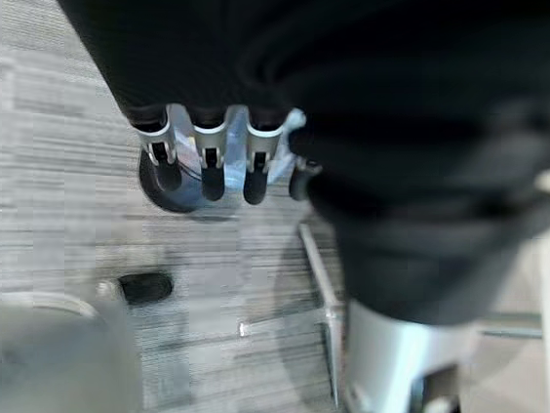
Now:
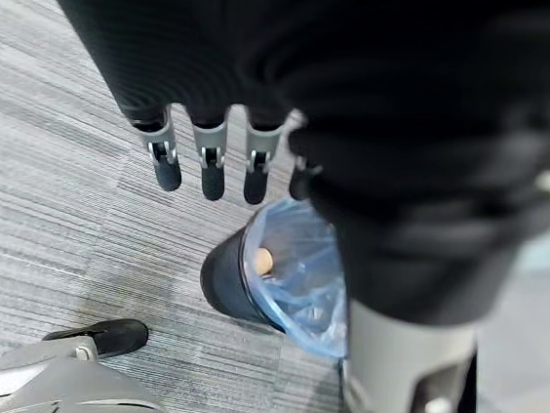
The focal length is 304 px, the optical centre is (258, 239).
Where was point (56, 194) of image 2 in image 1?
out of view
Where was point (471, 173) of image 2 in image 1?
on the gripper
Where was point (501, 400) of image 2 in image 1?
hidden
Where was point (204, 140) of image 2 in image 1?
on the gripper
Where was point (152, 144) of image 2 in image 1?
on the gripper
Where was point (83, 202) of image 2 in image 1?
out of view
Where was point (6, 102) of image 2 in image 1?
out of view
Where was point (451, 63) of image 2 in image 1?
on the gripper
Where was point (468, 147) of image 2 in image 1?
on the gripper
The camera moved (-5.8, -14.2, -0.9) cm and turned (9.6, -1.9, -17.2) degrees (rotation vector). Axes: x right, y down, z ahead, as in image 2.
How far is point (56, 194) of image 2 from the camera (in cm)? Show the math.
In image 1: out of view, so can't triangulate
Estimated depth ≈ 53.9 cm
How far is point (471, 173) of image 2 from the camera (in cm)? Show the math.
In image 1: it moves with the camera, so can't triangulate
Estimated depth ≈ 4.5 cm
